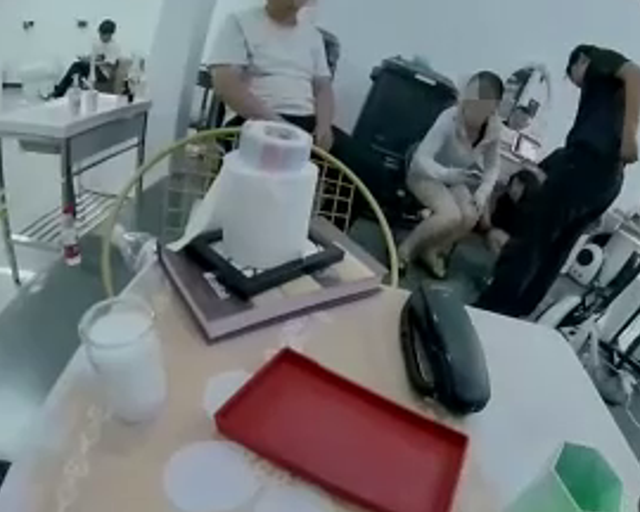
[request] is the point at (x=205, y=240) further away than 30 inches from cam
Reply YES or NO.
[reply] NO
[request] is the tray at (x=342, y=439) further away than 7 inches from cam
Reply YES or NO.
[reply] YES
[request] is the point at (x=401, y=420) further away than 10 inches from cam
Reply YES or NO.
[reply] YES
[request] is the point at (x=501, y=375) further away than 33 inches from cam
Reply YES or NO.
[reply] NO
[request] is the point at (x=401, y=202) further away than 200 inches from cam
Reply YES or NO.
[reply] NO
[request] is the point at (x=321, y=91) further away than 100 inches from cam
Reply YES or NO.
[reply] NO
